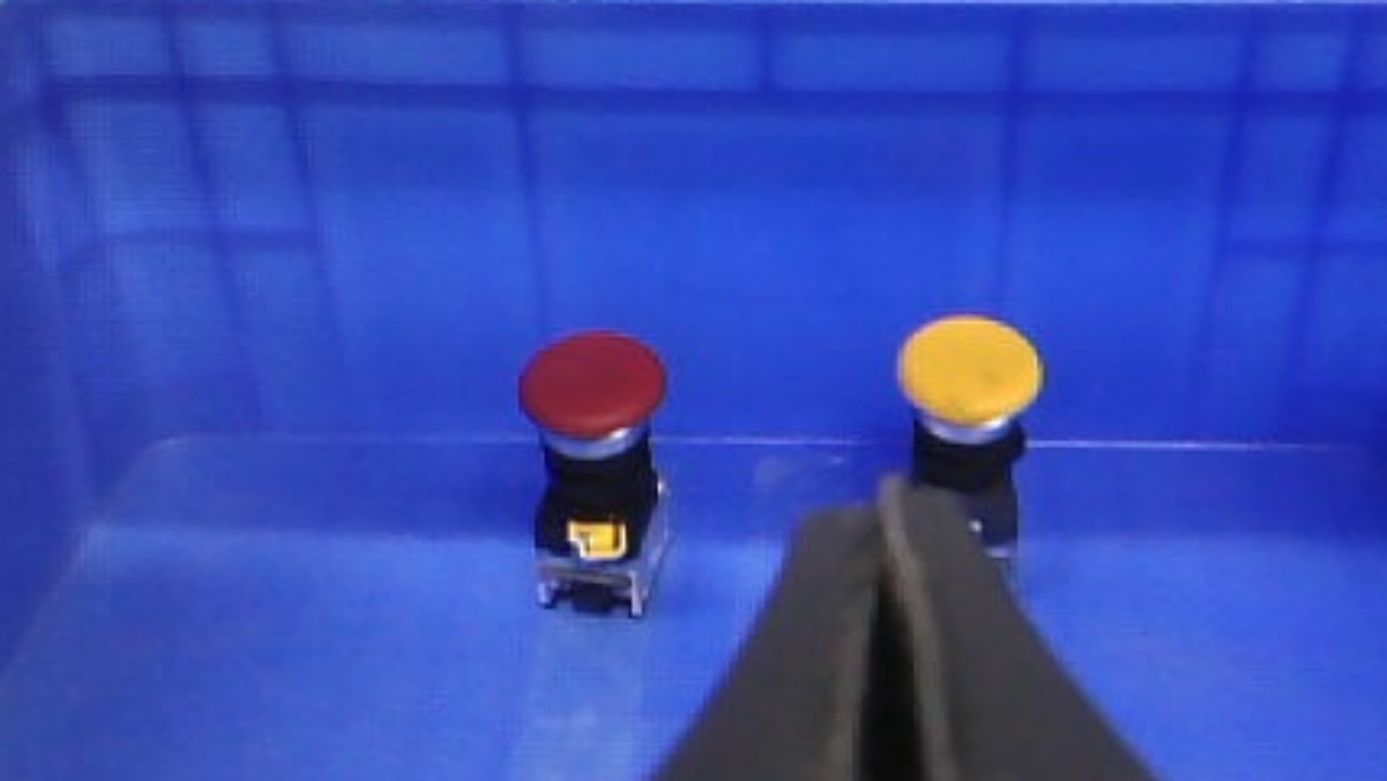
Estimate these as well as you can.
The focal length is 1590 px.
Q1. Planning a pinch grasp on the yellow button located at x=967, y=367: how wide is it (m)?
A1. My estimate is 0.038m.

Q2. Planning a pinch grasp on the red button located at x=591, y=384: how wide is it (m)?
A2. My estimate is 0.038m.

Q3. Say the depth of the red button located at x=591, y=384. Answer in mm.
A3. Somewhere near 423mm.

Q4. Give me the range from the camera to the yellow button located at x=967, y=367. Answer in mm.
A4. Approximately 428mm.

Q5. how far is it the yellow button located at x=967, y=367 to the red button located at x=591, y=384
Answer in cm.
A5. The distance is about 10.0cm.

